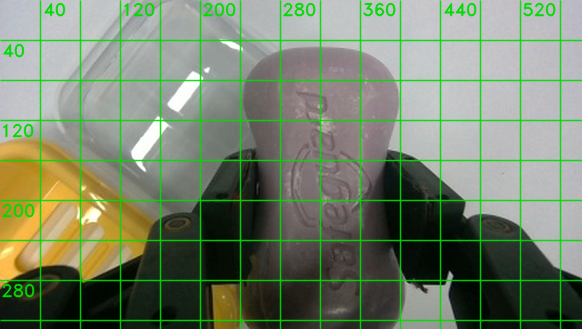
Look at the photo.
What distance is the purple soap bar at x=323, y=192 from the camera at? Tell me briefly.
Approximately 0.07 m.
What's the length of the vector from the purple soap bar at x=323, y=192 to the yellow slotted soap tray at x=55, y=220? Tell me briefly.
It comes to 0.15 m.
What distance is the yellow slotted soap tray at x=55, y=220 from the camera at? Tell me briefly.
I'd estimate 0.15 m.
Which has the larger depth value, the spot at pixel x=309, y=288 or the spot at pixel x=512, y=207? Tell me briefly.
The spot at pixel x=512, y=207, it's more distant.
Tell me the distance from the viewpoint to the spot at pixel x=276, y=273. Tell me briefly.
Roughly 0.07 m from the viewpoint.
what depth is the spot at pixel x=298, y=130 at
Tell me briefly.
Estimated at 0.07 m.
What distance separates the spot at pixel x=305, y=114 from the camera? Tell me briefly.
About 0.07 m from the camera.
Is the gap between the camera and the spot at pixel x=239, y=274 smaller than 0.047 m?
no
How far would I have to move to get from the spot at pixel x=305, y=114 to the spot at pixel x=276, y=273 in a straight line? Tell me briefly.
My estimate is 0.04 m.
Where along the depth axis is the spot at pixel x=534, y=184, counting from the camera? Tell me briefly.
I'd estimate 0.17 m.
